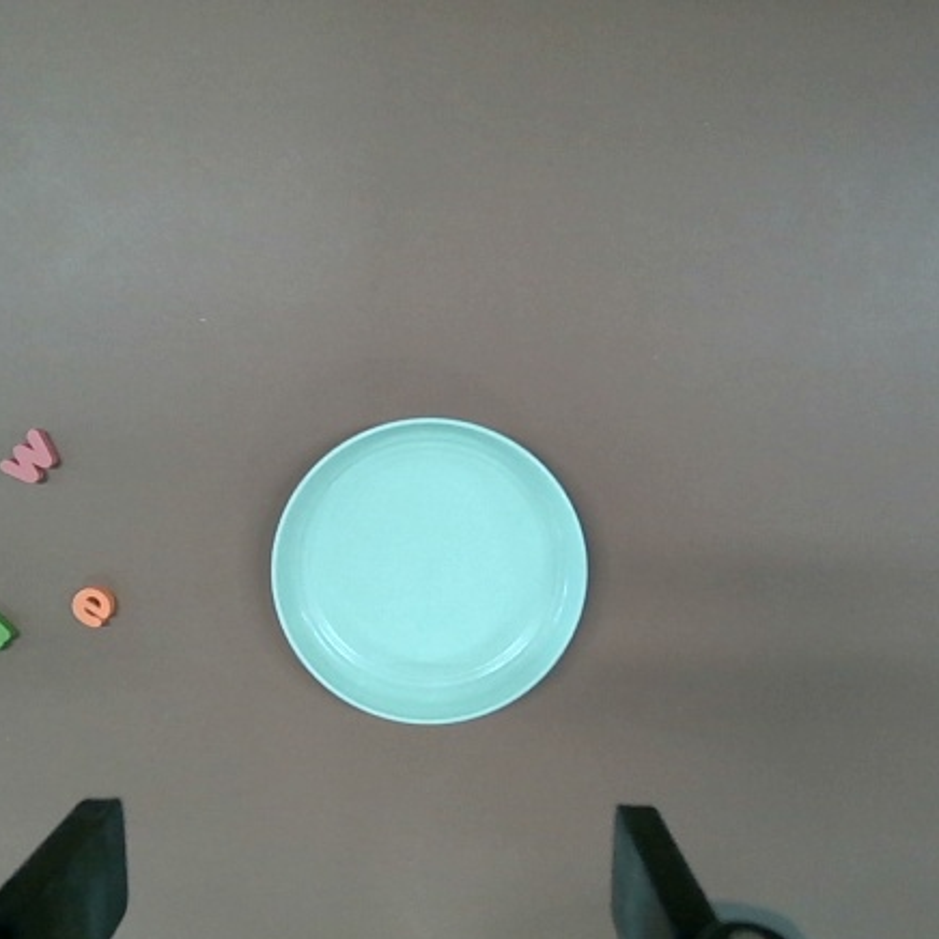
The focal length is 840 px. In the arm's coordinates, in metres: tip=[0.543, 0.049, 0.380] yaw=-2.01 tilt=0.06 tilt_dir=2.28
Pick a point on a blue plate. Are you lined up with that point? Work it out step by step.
Blue plate: pixel (429, 548)
Spot straight below the gripper: (422, 515)
Gap right in the image ≈ 0.004 m
Gap up in the image ≈ -0.021 m
Image right, in the arm's axes = (cos(yaw), sin(yaw)) = (cos(-2.01), sin(-2.01)) = (-0.425, -0.905)
Image up, in the arm's axes = (-sin(yaw), cos(yaw)) = (0.905, -0.425)
Move = gap right * image right + gap up * image up = 0.004 * (-0.425, -0.905) + (-0.021) * (0.905, -0.425) = (-0.021, 0.005) m
Target = tip + move = (0.543, 0.049) + (-0.021, 0.005) = (0.522, 0.054) m
Length of the move = sqrt((-0.021)^2 + 0.005^2) = 0.022 m
Lined up (within 0.02 m)? 0.022 >= 0.02, so no
